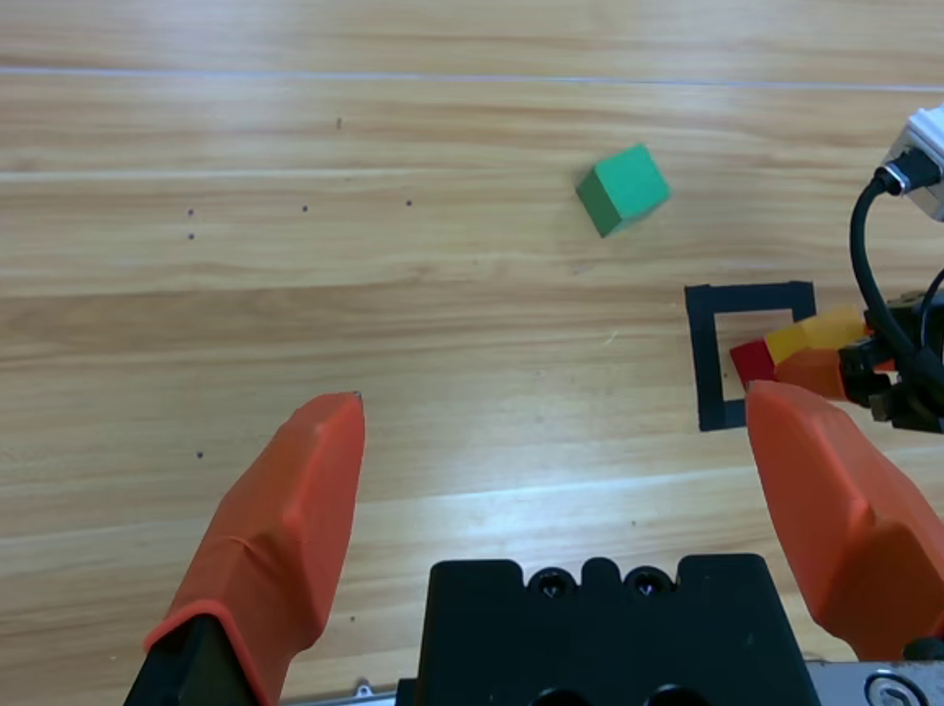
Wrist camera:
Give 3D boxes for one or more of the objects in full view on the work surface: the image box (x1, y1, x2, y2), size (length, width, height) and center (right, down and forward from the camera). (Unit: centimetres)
green cube: [578, 144, 671, 237], [4.6, 4.3, 4.0], [9.9, -10.5, 43.2] cm

